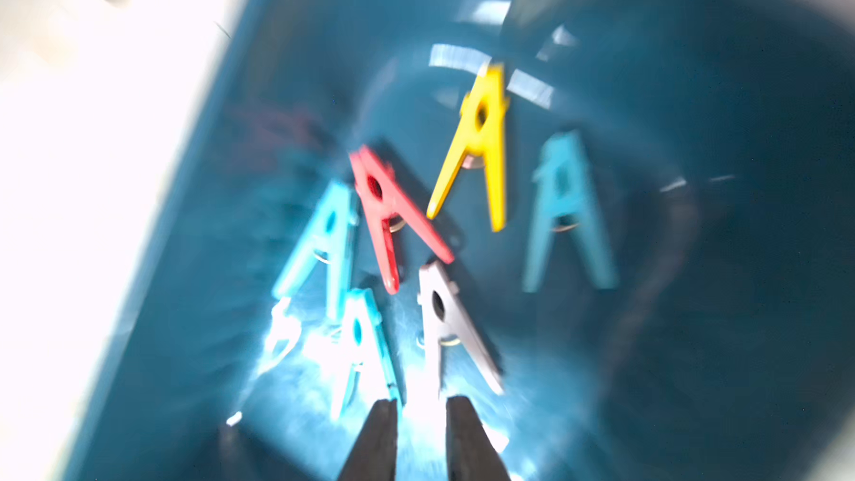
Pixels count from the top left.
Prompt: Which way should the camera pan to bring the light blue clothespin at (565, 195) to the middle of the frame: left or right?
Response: Right

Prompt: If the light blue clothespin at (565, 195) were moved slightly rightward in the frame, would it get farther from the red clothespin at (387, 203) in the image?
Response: Yes

